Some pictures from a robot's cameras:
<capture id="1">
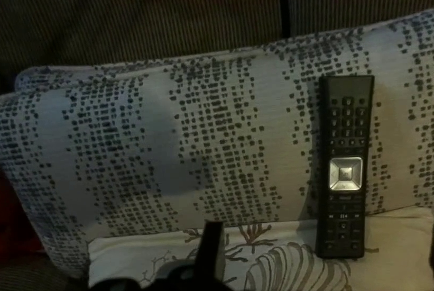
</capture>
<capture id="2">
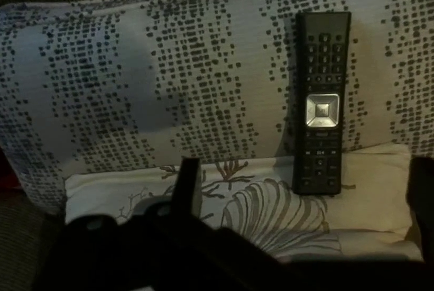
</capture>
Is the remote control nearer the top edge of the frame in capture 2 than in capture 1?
yes

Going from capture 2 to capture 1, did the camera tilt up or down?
up

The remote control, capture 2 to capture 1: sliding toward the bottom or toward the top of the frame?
toward the bottom

